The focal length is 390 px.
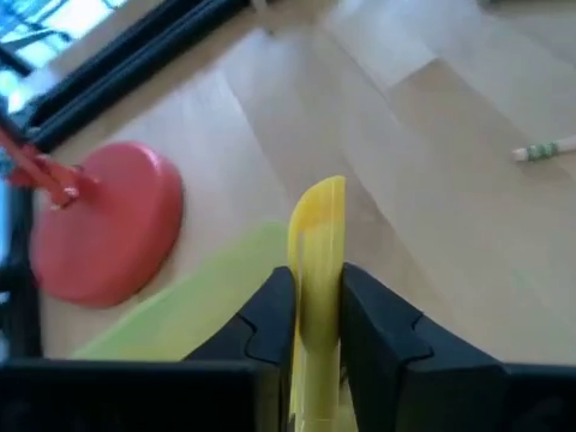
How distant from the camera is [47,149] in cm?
41.9

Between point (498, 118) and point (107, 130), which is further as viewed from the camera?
point (107, 130)

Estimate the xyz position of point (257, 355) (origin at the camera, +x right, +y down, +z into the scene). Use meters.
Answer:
(-0.005, 0.022, 0.060)

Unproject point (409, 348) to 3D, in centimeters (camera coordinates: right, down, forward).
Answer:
(2.0, 2.2, 6.4)

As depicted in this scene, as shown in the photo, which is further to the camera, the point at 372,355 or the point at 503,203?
the point at 503,203

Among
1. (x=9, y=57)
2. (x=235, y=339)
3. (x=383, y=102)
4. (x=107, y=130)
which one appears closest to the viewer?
(x=235, y=339)

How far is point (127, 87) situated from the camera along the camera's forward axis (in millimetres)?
406

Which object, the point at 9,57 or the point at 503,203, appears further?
the point at 9,57

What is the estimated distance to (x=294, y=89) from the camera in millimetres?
325

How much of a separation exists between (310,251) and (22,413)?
0.264 feet

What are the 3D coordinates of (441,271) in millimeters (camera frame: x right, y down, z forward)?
(87, 32, 226)

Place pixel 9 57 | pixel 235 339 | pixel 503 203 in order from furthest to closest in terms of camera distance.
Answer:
pixel 9 57, pixel 503 203, pixel 235 339

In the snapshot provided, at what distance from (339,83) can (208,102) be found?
0.12 metres

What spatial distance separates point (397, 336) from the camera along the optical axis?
68 millimetres

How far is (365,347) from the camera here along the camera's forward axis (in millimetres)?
77

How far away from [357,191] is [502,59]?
0.425 ft

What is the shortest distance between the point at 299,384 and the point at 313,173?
19.2cm

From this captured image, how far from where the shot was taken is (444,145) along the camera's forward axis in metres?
0.26

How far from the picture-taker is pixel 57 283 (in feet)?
0.98

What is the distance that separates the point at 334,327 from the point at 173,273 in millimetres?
213

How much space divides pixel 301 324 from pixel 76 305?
0.28 meters

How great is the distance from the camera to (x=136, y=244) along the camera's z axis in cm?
28.7

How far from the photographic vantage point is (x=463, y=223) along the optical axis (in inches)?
9.18
